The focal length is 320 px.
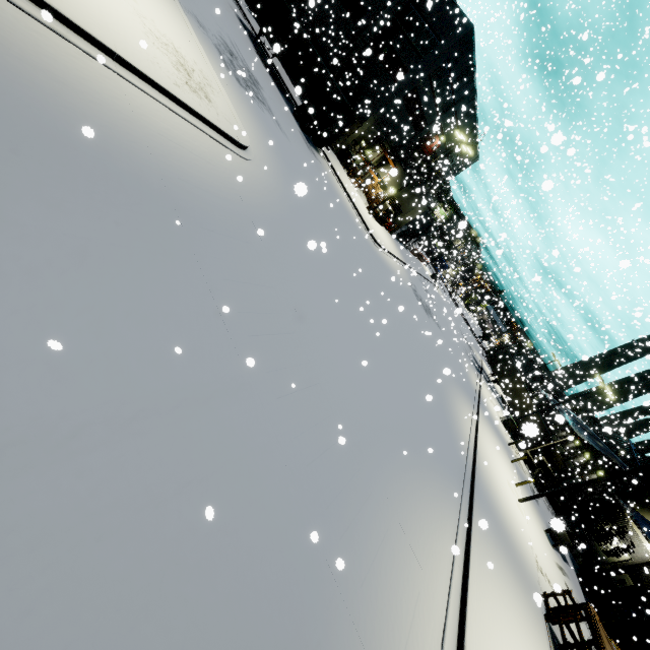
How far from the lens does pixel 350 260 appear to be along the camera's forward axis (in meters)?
17.3

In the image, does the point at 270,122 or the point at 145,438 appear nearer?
the point at 145,438

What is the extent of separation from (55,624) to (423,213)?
39.9 metres

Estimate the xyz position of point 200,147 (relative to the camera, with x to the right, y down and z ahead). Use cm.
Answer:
(-361, -514, 942)

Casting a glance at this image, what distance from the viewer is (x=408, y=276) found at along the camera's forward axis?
1347 inches

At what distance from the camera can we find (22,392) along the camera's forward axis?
3.28m

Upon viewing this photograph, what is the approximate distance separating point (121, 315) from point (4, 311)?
48.8 inches

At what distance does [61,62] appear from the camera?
6328 millimetres

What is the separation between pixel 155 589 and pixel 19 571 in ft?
4.05

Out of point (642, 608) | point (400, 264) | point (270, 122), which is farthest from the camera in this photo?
point (400, 264)

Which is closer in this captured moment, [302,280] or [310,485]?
[310,485]

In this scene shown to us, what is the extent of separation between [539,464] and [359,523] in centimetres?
3465

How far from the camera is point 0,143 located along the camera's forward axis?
4.45 metres

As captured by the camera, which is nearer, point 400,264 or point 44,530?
point 44,530

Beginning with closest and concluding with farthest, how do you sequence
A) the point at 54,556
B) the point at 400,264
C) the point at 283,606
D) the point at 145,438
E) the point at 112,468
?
the point at 54,556
the point at 112,468
the point at 145,438
the point at 283,606
the point at 400,264

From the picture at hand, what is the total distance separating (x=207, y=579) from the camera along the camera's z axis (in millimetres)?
3795

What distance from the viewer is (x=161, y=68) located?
369 inches

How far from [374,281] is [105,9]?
14980mm

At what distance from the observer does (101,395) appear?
3.86 m

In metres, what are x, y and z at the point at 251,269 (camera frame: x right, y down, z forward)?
(-1.87, -1.41, 8.26)

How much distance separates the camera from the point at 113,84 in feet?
24.3

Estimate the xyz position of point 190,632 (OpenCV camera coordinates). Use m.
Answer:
(-1.41, 3.21, 3.40)

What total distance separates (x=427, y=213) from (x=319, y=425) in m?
36.6
